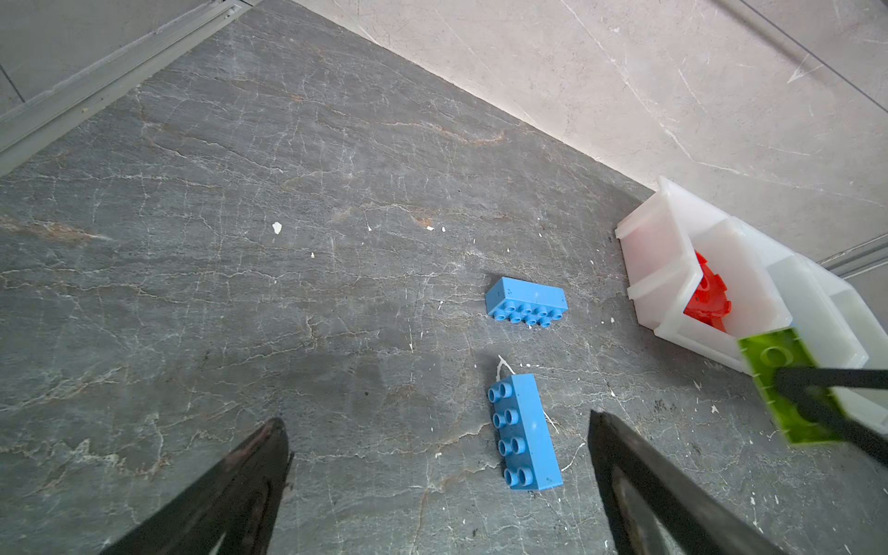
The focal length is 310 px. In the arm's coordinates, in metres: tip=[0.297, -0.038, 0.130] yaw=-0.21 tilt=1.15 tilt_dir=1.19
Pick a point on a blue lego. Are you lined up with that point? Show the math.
Blue lego: pixel (519, 419)
Where the gripper would land if lowered vertically: (368, 479)
Error right in the image: about 0.091 m
Error up in the image: about 0.031 m
Image right, in the arm's axes = (cos(yaw), sin(yaw)) = (cos(-0.21), sin(-0.21)) = (0.978, -0.208)
Image up, in the arm's axes = (-sin(yaw), cos(yaw)) = (0.208, 0.978)
Move = error right * image right + error up * image up = 0.091 * (0.978, -0.208) + 0.031 * (0.208, 0.978) = (0.095, 0.011) m
Target = tip + move = (0.297, -0.038) + (0.095, 0.011) = (0.392, -0.027) m
Distance to move = sqrt(0.095^2 + 0.011^2) = 0.096 m
Lined up (within 0.02 m)? 0.096 >= 0.02, so no
